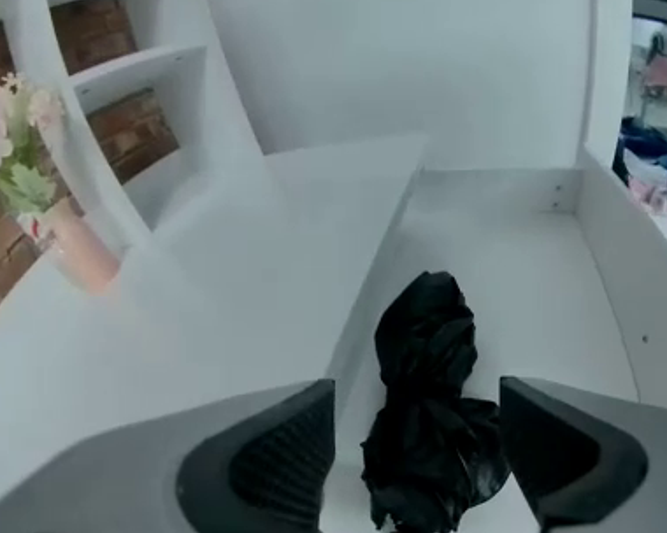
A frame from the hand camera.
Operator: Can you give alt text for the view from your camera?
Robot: A robot gripper reaches toward a crumpled black bundle in an open white drawer.
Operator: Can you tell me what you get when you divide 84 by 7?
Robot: Dividing 84 by 7 gives 12.
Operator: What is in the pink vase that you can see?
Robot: Pale flowers with green leaves
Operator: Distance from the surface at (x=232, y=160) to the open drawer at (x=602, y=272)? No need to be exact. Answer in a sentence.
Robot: The distance is about 0.71 m.
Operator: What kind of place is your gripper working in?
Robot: It is over an open white drawer beside a white surface with shelves.
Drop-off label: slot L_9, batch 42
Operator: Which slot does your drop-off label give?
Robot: L_9
